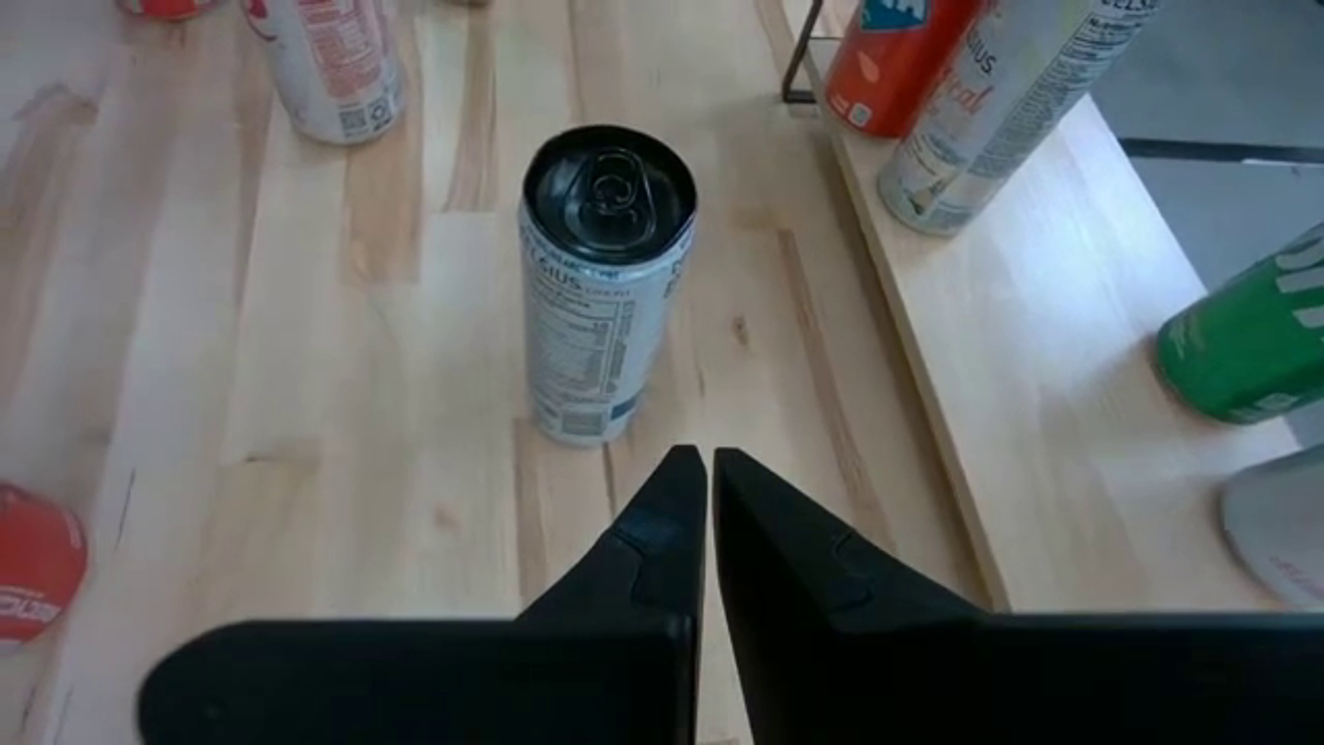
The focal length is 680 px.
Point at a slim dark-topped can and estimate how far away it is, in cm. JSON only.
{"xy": [609, 207], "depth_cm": 20.8}
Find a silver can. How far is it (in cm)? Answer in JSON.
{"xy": [334, 63], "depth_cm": 34.3}
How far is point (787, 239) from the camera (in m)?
0.414
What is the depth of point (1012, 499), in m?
0.307
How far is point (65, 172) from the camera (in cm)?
35.8
